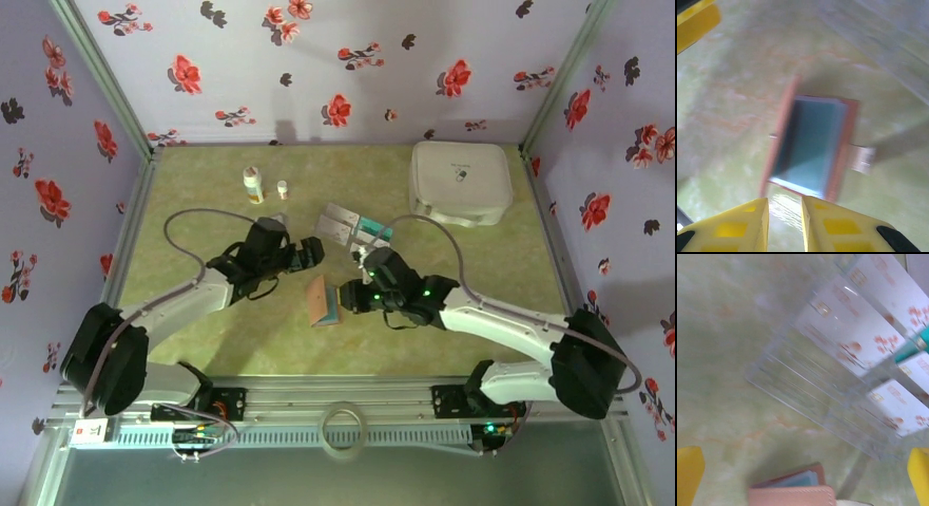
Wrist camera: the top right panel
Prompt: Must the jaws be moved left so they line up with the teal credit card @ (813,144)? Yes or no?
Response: No

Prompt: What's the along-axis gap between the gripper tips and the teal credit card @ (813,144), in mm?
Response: 111 mm

